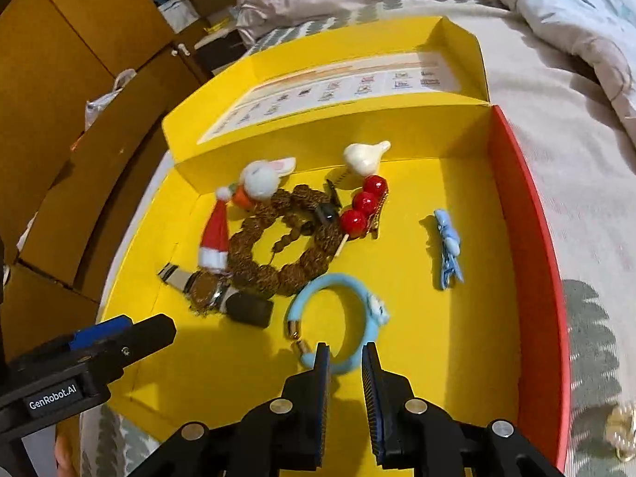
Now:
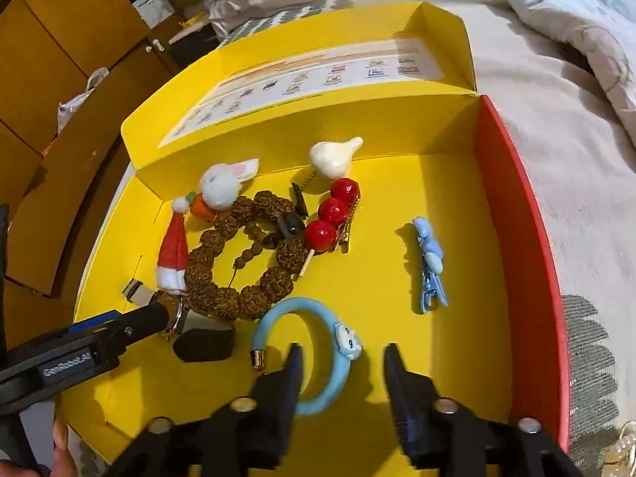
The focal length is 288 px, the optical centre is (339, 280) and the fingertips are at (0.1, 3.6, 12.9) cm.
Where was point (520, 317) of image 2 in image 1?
[526, 293]
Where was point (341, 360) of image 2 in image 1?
[373, 324]
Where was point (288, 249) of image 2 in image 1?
[325, 233]
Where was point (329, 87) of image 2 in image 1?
[360, 95]
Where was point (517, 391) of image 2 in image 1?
[525, 363]
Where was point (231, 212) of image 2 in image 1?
[271, 202]
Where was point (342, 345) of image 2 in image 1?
[374, 311]
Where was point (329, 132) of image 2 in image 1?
[360, 135]
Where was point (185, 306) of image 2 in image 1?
[225, 285]
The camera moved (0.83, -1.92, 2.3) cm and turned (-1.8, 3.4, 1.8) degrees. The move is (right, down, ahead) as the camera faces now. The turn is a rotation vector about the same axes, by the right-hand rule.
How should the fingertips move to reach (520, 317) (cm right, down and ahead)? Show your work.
Match in image 1: (526, 293)
Lens distortion: too large to triangulate
Estimated depth ≈ 11.8 cm
Right of the camera ≈ 8.7 cm
Down from the camera ≈ 1.8 cm
Offset = (right, down, depth) - fingertips = (8.7, 1.8, 11.8) - (0.1, 3.6, 12.9) = (8.6, -1.8, -1.1) cm
Between the fingers? no
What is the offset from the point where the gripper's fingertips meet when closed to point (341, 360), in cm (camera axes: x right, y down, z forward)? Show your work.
Match in image 1: (373, 324)
Lens distortion: small
Without the rotation = (373, 324) rotated by (1.8, -3.4, -1.8) degrees = (357, 314)
Disparity in y = 314 - 360 = -46 px
Pixels from centre = 314 - 280 = 34 px
Depth = (focal length × move down - pixels from centre × move ahead) / disparity = (288 × (-1.92) - 34 × 2.3) / (-46) = (-552.96 - 78.2) / (-46) = -631.16 / (-46) = 13.7 cm
Right of the camera = (x - centre x) × depth / focal length = (341 - 339) × 13.7 / 288 = 0.1 cm
Down from the camera = (y - centre y) × depth / focal length = (360 - 280) × 13.7 / 288 = 3.8 cm
Offset = (right, down, depth) - fingertips = (0.1, 3.8, 13.7) - (0.1, 3.6, 12.9) = (0.0, 0.2, 0.8) cm
Between the fingers? maybe
